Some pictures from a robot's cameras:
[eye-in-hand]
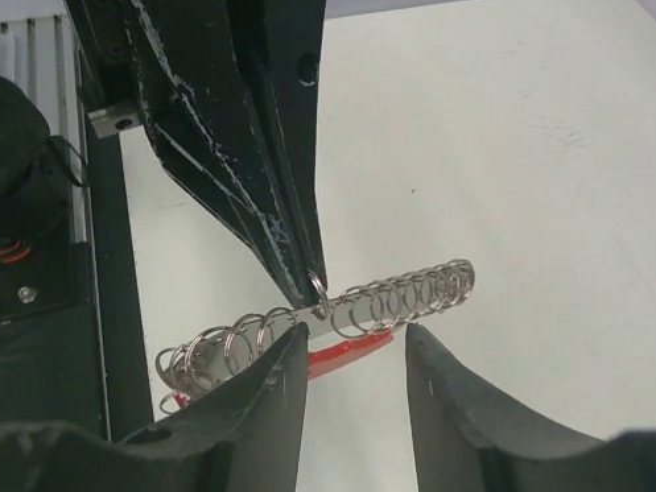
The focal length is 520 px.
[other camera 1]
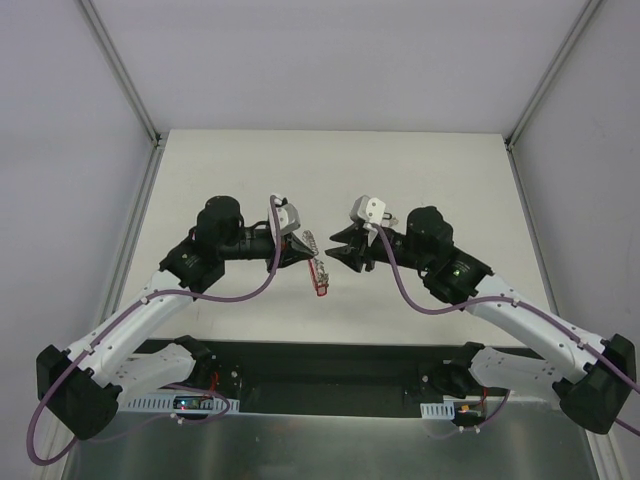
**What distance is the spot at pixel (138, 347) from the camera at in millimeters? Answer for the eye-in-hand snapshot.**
425mm

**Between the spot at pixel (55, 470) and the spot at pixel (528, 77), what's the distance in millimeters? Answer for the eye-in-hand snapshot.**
664mm

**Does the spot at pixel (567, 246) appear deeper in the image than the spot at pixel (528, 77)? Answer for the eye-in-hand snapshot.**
no

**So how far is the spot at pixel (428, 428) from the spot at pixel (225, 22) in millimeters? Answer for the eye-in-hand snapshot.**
109mm

